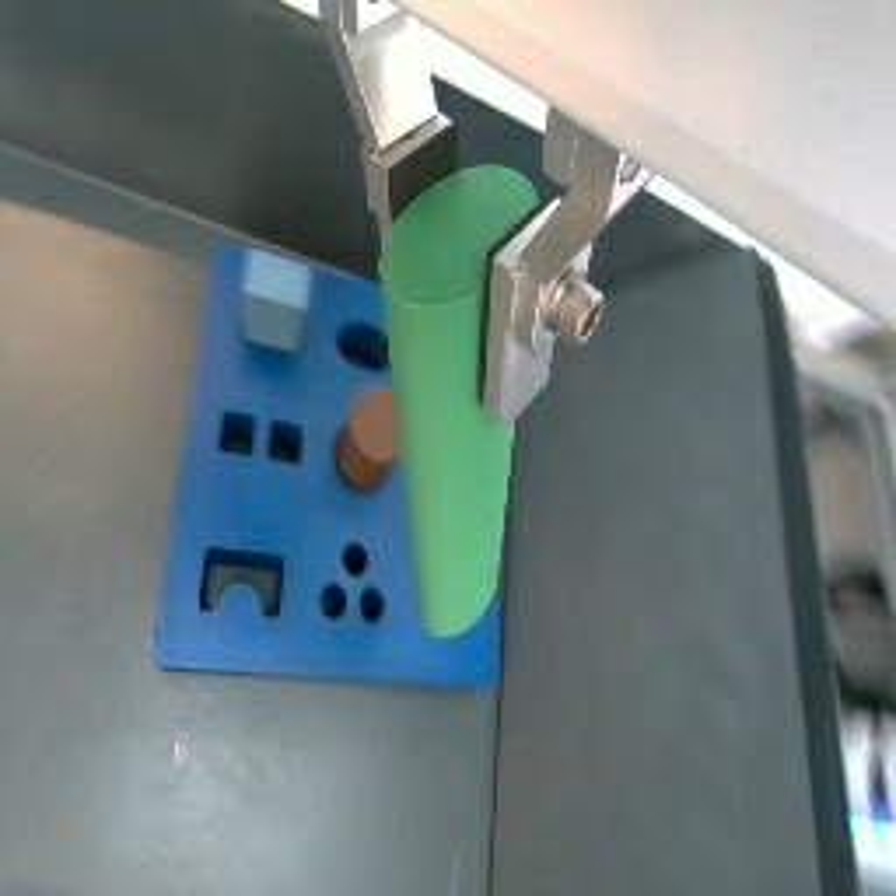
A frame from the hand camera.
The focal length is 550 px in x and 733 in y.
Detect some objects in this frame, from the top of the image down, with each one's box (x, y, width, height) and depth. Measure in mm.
1. blue peg board: [154, 245, 343, 441]; 380 mm
2. light blue block: [242, 248, 70, 106]; 358 mm
3. brown cylinder peg: [336, 385, 63, 105]; 355 mm

